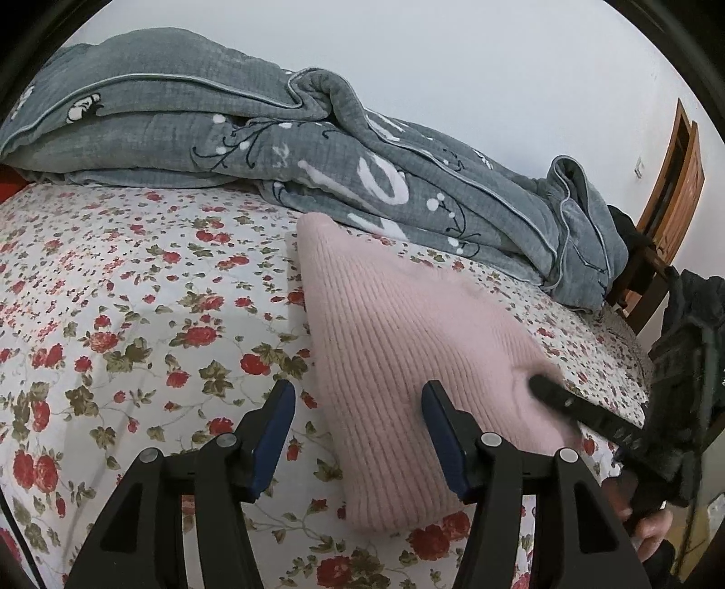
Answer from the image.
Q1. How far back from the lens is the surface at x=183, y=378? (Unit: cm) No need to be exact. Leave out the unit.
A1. 14

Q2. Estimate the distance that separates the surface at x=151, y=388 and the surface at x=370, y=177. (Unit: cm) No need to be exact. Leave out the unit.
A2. 37

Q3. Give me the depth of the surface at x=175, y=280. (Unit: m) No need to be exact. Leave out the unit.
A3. 0.20

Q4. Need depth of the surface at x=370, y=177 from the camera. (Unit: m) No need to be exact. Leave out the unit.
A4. 0.37

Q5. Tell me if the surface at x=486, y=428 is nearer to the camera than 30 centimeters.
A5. Yes.

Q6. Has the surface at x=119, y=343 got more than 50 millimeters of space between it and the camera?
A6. Yes.

